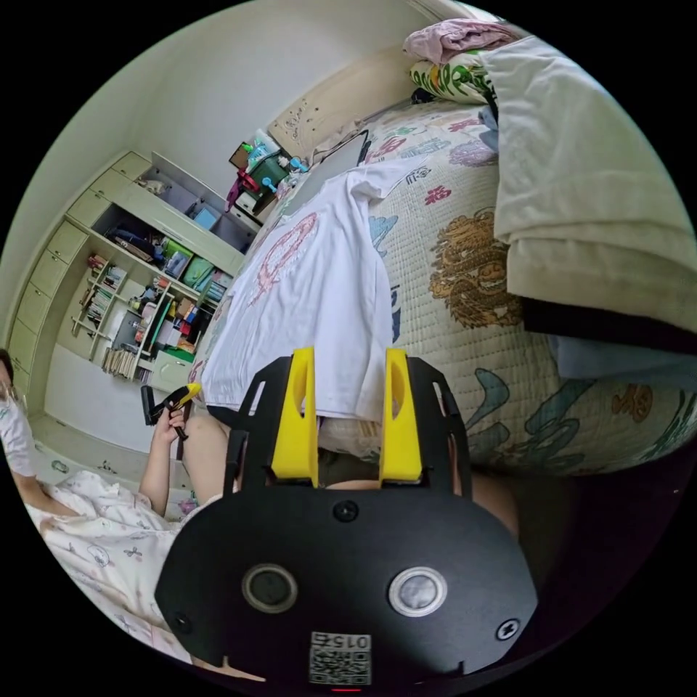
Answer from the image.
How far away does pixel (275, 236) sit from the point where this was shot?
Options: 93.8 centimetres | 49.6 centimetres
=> 93.8 centimetres
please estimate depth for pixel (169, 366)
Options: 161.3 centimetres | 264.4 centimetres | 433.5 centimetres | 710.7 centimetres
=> 264.4 centimetres
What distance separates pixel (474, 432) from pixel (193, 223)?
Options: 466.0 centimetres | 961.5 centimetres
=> 466.0 centimetres
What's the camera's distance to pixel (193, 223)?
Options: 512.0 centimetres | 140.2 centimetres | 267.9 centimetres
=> 267.9 centimetres
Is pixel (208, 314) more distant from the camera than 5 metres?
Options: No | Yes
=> No
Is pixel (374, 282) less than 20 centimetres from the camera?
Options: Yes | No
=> No
